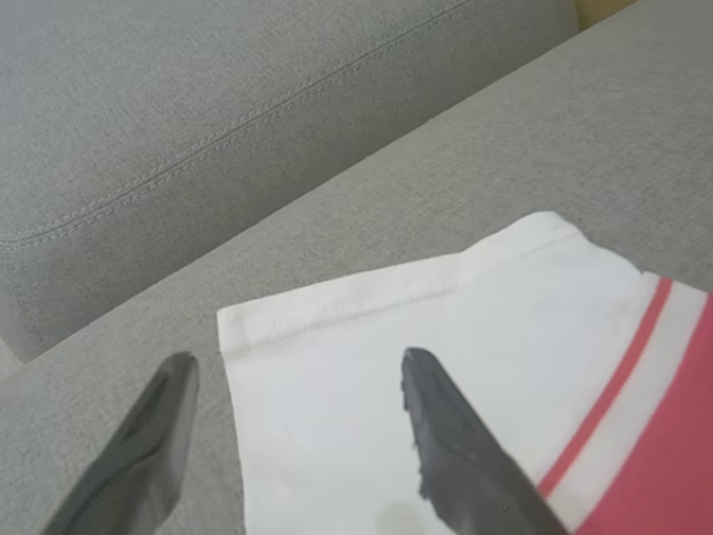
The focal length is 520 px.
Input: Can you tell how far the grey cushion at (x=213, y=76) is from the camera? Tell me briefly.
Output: Close to 36.4 cm.
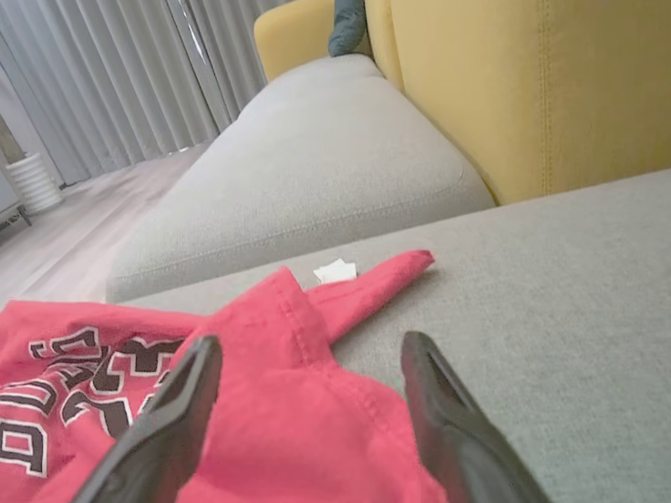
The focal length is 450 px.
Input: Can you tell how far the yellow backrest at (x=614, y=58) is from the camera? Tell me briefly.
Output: Close to 44.1 cm.
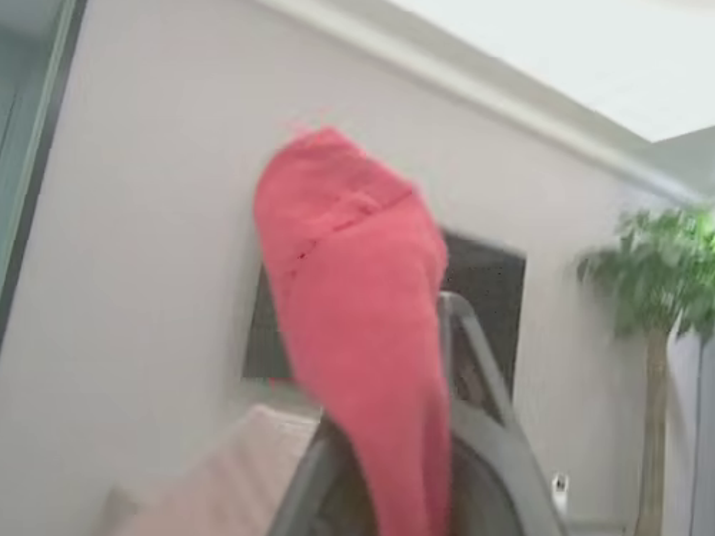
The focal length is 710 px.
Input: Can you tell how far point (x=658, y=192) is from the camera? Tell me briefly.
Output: Close to 372.3 cm.
